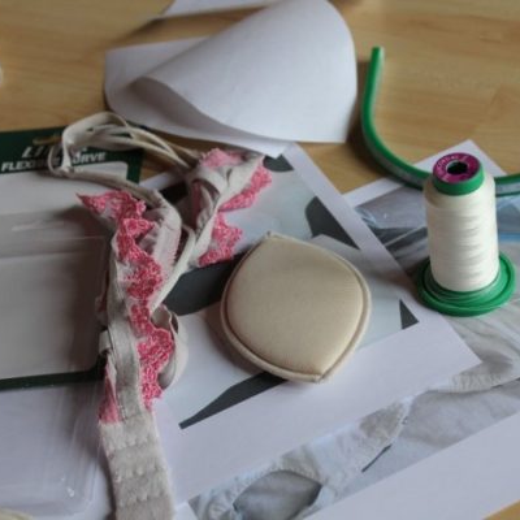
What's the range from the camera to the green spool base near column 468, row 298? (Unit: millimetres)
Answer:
649
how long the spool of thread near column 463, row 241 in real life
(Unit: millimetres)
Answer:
67
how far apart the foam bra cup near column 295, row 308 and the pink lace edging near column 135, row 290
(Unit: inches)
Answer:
2.8
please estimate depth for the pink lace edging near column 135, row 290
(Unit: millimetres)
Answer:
655
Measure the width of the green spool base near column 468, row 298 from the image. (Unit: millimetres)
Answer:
41
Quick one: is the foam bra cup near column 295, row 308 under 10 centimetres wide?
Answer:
yes
